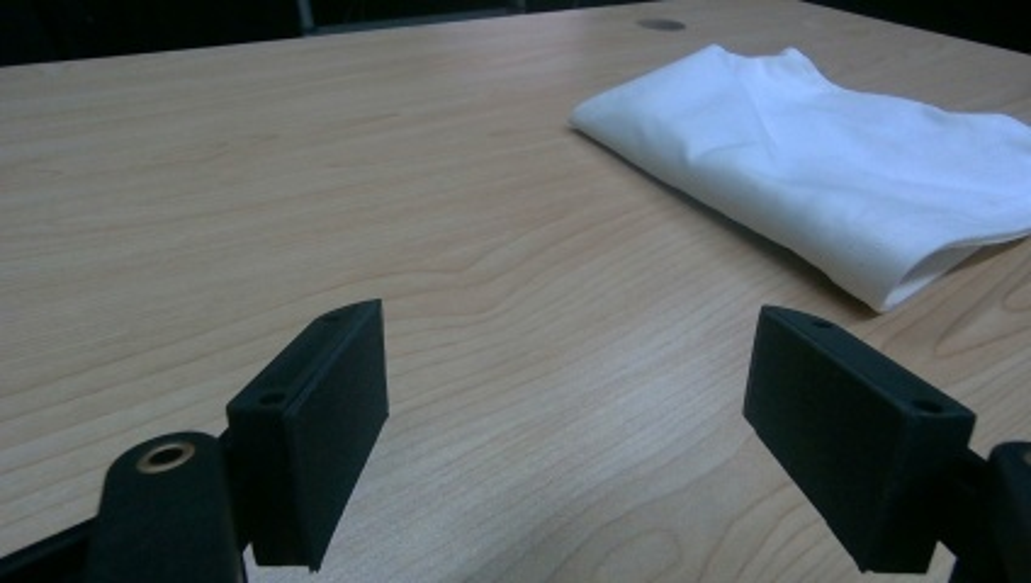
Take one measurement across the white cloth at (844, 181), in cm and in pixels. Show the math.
True size ~ 20.0 cm
Edge pixels: (587, 101), (1020, 237)
Size in pixels = sqrt((1020 - 587)**2 + (237 - 101)**2) = 454 px
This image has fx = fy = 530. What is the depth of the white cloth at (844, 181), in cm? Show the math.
Distance = focal length * true size / size in pixels = 530 * 20.0 / 454 = 23.3 cm
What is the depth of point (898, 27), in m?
0.54
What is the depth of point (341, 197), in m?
0.24
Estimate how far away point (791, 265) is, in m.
0.21
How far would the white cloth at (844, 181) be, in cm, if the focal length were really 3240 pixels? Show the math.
Distance = focal length * true size / size in pixels = 3240 * 20.0 / 454 = 142.7 cm
